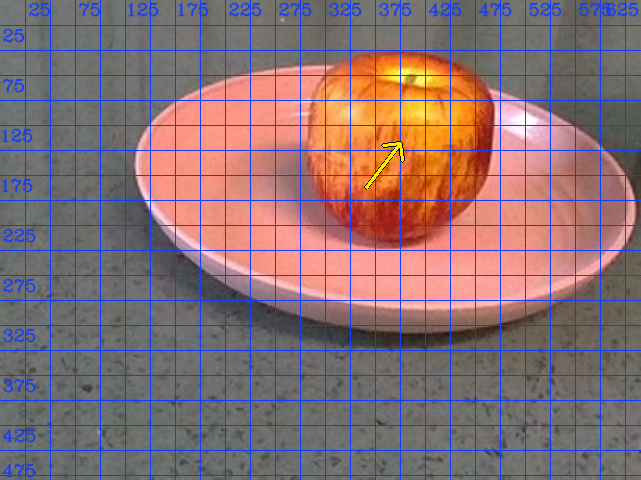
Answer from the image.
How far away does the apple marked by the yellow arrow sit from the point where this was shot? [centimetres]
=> ~29.2 centimetres.
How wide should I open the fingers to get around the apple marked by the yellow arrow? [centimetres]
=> ~6.6 centimetres.
